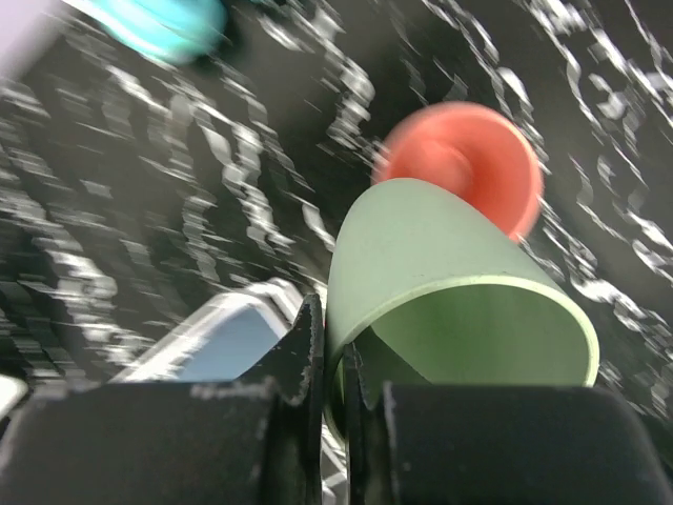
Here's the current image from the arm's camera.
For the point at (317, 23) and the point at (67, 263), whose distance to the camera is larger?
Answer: the point at (67, 263)
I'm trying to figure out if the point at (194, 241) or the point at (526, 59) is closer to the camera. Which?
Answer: the point at (526, 59)
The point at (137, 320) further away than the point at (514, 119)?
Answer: yes
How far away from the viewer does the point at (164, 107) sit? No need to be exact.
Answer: ~0.36 m
